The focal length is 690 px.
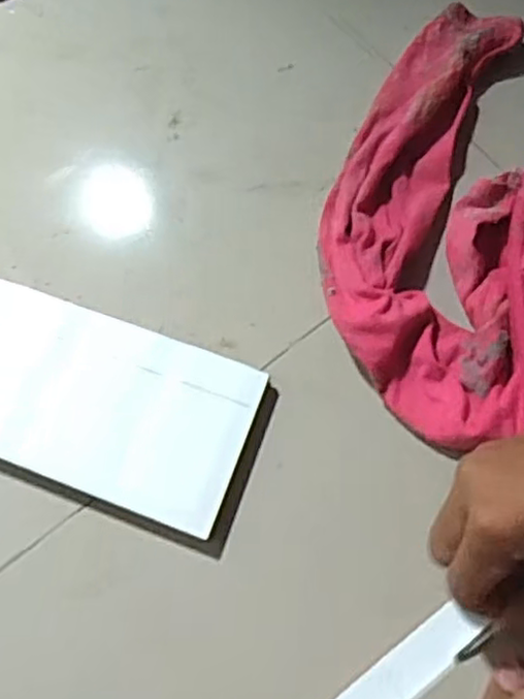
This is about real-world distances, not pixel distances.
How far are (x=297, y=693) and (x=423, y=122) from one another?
0.358 m

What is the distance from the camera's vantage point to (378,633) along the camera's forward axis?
1.365 ft

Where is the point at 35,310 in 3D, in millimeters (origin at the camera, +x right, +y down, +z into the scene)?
(-145, -31, 465)

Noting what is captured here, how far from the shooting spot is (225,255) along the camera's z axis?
0.480 meters

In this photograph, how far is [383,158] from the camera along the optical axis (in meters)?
0.466

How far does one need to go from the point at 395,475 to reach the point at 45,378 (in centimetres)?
22.2

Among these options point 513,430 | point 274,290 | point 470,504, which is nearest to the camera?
point 470,504

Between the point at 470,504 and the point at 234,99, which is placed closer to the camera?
the point at 470,504

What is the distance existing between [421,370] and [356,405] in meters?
0.047

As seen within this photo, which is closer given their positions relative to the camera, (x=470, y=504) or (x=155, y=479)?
(x=470, y=504)

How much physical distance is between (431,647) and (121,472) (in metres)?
0.196

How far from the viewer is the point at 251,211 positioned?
19.24 inches

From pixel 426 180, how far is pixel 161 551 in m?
0.293

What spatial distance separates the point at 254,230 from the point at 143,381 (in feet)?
0.412

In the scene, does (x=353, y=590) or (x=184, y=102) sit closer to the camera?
(x=353, y=590)

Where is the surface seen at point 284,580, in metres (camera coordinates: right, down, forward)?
(0.015, 0.124, 0.432)

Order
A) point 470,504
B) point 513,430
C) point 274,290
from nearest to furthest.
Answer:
point 470,504, point 513,430, point 274,290

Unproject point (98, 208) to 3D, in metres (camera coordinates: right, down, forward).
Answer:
(-0.116, -0.104, 0.492)

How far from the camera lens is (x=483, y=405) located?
16.65 inches

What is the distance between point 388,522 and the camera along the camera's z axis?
430 millimetres

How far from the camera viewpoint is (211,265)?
1.573 ft

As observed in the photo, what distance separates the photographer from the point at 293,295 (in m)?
0.471

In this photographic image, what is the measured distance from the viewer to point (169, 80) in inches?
20.38
